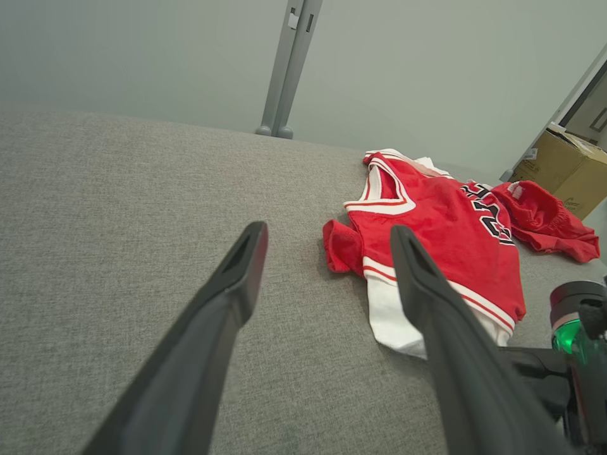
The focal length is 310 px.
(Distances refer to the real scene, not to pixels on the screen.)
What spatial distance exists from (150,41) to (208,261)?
19.13 inches

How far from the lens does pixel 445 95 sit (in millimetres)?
780

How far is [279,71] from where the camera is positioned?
639mm

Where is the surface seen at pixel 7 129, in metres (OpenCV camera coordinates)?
(-0.259, -0.086, 0.268)

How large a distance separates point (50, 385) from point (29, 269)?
7.3 centimetres

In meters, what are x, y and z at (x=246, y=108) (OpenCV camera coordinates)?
(-0.121, -0.255, 0.664)

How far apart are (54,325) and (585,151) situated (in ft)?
4.225

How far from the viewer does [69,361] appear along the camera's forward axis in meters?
0.157

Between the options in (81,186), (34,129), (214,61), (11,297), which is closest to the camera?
(11,297)

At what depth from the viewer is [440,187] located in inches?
13.81

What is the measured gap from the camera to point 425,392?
0.201 m

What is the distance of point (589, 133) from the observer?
266.4 centimetres

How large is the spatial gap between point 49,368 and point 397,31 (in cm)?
77.0

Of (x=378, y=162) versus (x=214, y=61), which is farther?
(x=214, y=61)

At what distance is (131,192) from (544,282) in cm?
43.1

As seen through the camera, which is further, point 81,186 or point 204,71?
point 204,71

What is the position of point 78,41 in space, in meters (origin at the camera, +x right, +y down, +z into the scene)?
(-0.354, -0.293, 0.479)

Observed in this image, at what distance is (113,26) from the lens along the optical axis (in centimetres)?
48.3

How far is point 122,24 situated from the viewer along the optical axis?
0.485 metres

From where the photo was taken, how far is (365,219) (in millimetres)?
286

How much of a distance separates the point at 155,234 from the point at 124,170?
0.271 ft

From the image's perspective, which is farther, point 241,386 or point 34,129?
point 34,129

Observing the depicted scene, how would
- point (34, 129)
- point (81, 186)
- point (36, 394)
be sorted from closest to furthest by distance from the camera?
1. point (36, 394)
2. point (81, 186)
3. point (34, 129)
